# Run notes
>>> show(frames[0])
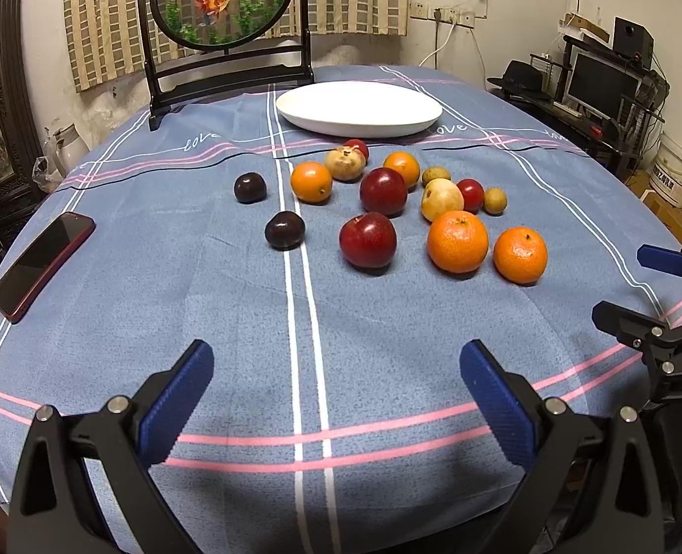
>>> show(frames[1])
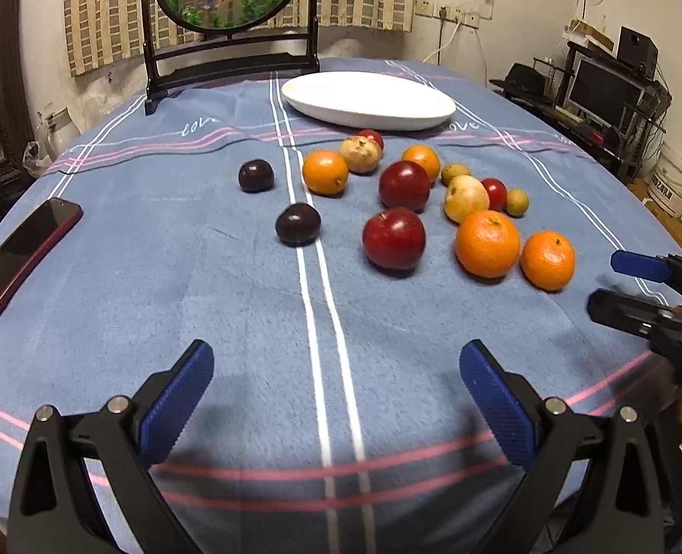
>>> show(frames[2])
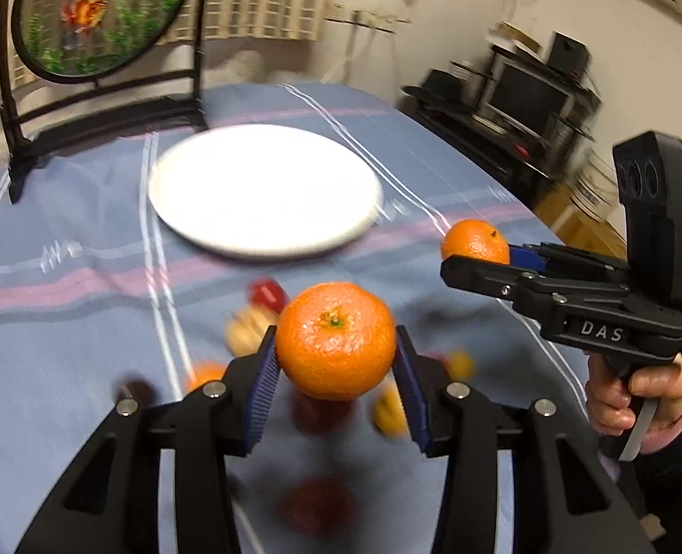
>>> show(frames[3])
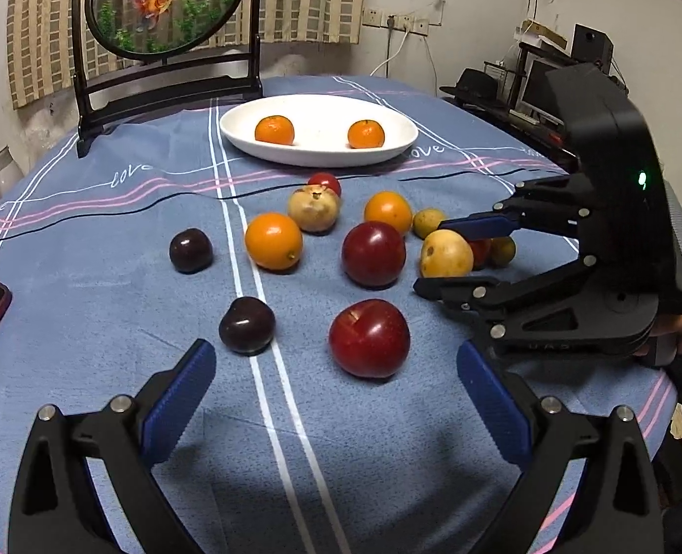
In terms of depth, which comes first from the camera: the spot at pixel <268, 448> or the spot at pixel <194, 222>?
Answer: the spot at pixel <268, 448>
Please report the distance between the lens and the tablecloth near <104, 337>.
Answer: 14.3 centimeters
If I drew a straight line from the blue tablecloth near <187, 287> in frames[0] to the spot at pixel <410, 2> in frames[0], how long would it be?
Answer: 141.9 centimeters
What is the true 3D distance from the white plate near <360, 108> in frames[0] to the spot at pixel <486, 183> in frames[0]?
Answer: 27.3 centimeters
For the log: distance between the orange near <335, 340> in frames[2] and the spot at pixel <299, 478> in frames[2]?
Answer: 12.4 centimeters
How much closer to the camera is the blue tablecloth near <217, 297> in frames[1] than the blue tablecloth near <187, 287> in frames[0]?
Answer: 3.3 centimeters
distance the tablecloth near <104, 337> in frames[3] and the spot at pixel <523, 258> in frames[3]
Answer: 32.4 centimeters
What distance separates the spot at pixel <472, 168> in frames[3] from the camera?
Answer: 33.6 centimeters
